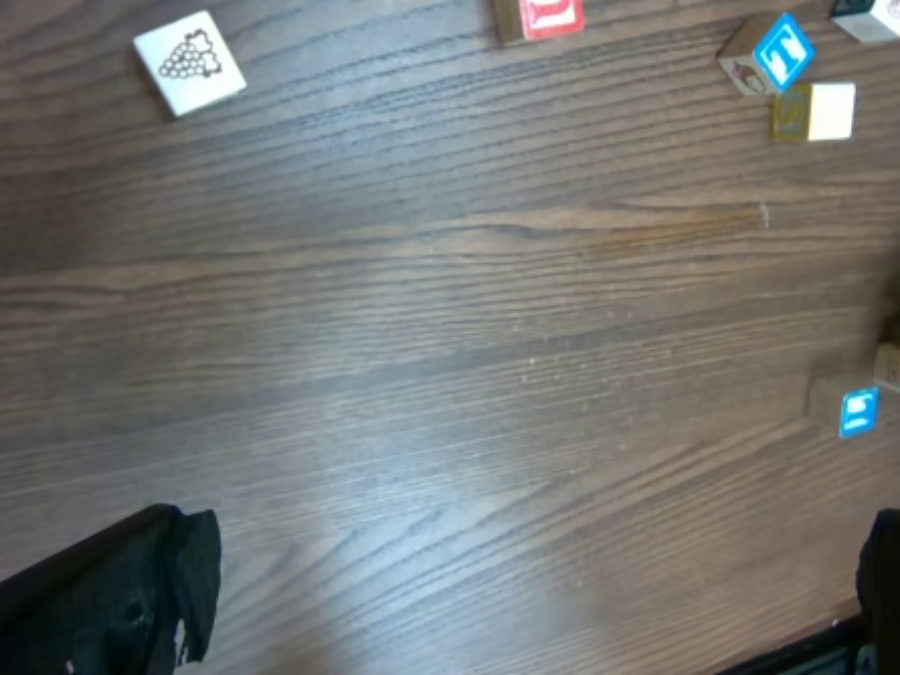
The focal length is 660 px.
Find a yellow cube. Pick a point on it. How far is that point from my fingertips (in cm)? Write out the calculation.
Where the fingertips would meet: pixel (503, 544), depth: about 9.5 cm
Yellow cube: pixel (814, 116), depth: about 35.8 cm
Forward = object depth - fingertip depth = 35.8 - 9.5 = 26.3 cm
Right of the fingertips: about 16.7 cm
Down from the fingertips: about -14.1 cm
Straight-line distance = sqrt(forward^2 + right^2 + down^2) = sqrt(26.3^2 + 16.7^2 + (-14.1)^2) = 34.2 cm
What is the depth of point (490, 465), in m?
0.38
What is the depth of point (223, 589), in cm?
34.2
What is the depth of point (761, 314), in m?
0.42
